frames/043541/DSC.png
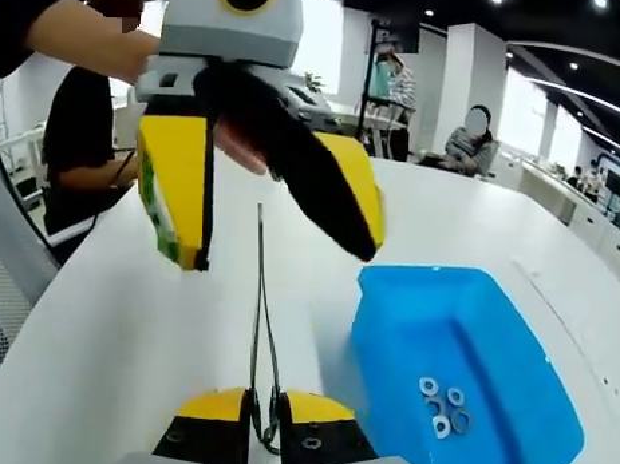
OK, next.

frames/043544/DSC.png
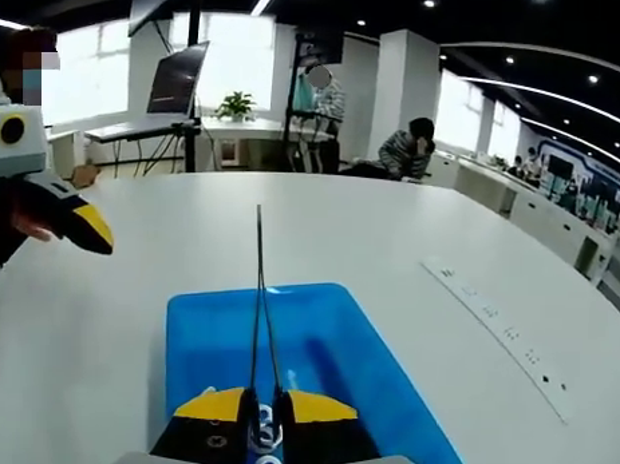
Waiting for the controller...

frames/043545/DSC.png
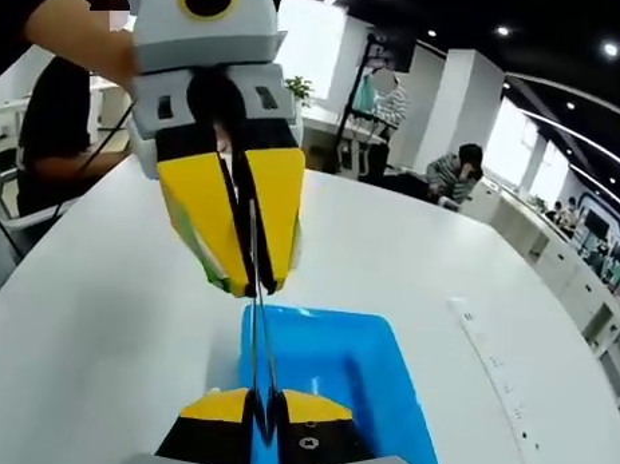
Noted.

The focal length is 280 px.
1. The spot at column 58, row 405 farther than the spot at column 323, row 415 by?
~2.7 cm
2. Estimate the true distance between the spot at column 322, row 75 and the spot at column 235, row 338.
~436.4 cm
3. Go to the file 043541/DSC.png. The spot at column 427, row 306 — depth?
~20.3 cm
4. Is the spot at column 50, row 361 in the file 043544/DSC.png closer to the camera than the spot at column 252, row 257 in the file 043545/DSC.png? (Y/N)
N
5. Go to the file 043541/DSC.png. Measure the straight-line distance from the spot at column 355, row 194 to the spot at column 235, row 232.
~22.2 cm
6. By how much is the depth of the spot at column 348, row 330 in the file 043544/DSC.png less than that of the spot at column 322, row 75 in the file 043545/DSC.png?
363.3 cm
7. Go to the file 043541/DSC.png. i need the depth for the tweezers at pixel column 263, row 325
~19.1 cm
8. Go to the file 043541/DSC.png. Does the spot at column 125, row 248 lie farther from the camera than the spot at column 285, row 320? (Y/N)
Y
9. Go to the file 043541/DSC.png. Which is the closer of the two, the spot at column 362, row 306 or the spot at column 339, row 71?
the spot at column 362, row 306
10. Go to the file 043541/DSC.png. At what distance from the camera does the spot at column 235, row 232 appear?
~29.7 cm
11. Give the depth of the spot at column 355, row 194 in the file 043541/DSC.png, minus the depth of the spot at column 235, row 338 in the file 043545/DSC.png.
-12.8 cm
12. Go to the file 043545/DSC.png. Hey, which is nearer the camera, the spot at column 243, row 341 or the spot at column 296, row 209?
the spot at column 296, row 209
